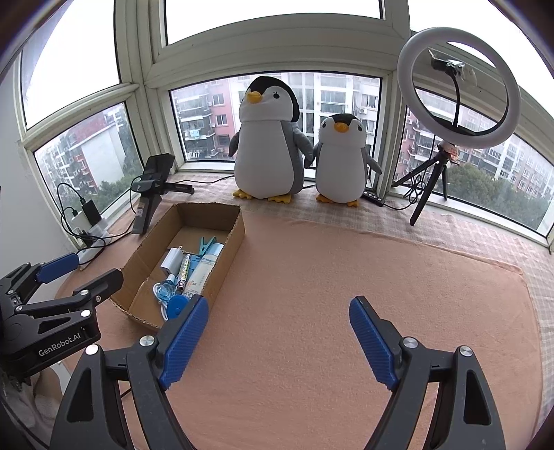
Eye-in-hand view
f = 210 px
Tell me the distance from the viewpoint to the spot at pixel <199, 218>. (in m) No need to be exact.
0.44
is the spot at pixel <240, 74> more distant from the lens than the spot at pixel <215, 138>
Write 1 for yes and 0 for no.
0
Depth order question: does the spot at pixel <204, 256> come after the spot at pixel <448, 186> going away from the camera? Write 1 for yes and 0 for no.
0
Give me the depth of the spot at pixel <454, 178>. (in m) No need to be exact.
0.43
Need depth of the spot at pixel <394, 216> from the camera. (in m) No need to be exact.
0.46
